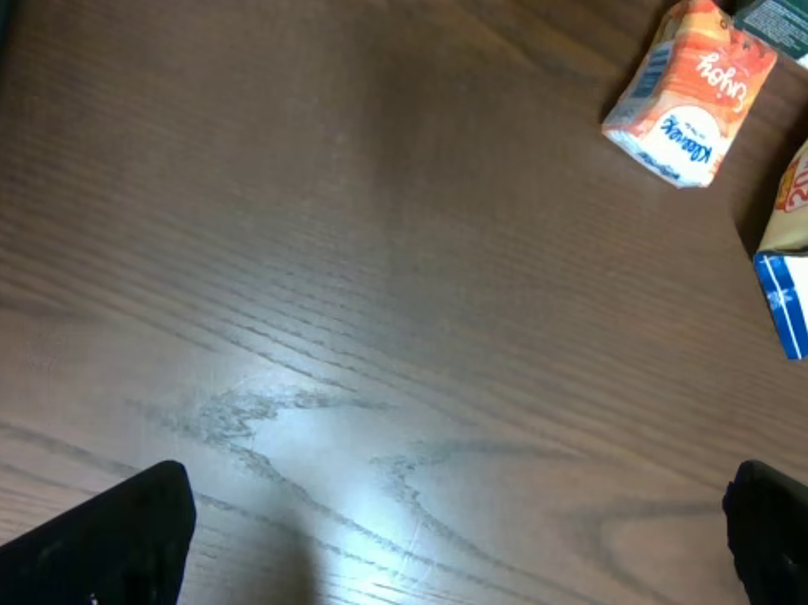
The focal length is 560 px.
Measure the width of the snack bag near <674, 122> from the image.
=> about 5.3 cm
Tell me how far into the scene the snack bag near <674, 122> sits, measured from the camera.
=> about 24.7 cm
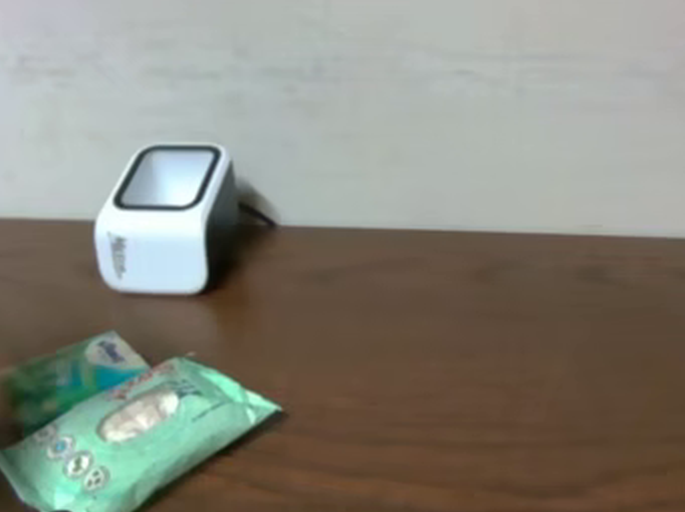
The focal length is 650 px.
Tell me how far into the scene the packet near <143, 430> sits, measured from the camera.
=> about 32.7 cm
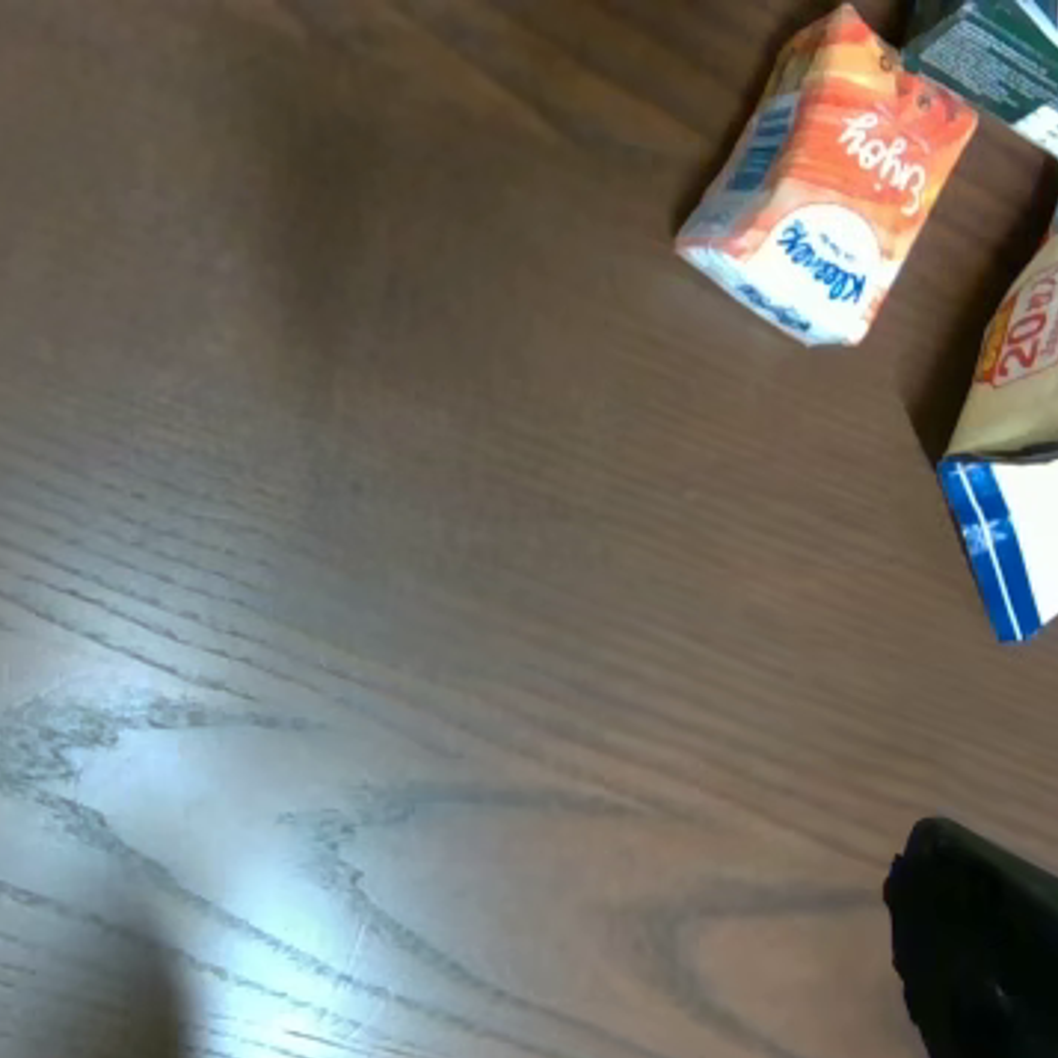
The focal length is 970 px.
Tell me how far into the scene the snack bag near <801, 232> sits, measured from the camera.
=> about 24.7 cm
